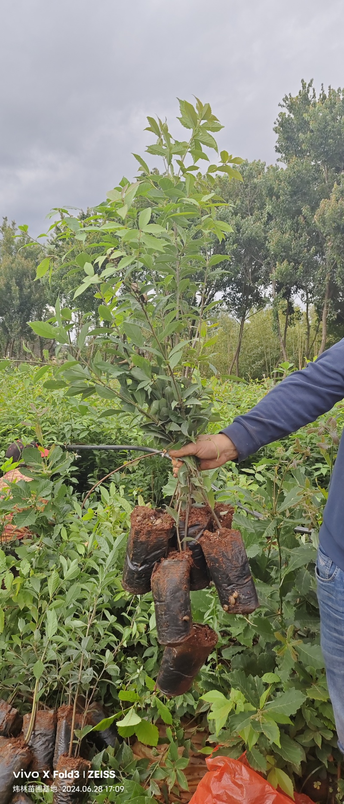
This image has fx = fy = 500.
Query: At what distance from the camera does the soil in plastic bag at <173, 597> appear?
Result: Close to 97 centimeters.
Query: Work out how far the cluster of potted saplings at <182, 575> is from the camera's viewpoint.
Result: Its depth is about 98 centimeters.
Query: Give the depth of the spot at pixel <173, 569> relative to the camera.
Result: About 99 centimeters.
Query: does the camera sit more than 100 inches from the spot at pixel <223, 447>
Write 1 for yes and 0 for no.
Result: 0
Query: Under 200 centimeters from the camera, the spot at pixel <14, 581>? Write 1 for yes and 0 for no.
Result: 1
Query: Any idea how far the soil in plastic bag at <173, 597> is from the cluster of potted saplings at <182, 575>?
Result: Straight line: 5 centimeters.
